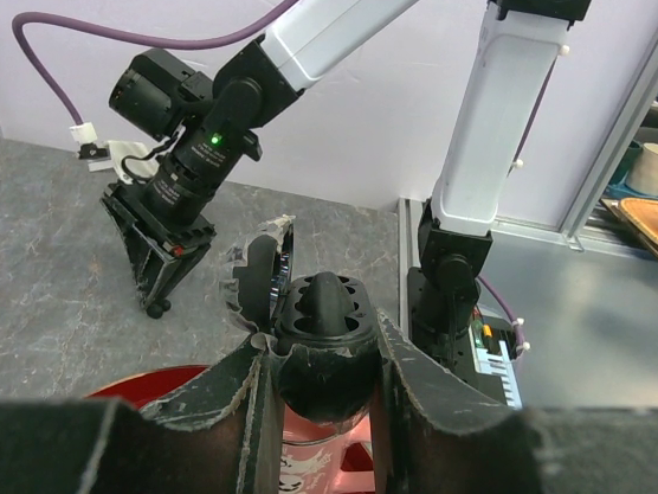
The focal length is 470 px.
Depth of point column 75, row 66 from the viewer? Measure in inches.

29.1 in

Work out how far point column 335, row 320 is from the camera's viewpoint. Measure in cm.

10.3 cm

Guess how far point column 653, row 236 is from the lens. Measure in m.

0.763 m

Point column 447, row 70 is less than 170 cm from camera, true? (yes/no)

Yes

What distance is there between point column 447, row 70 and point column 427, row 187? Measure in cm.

19.2 cm

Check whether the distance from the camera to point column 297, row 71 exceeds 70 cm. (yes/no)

No

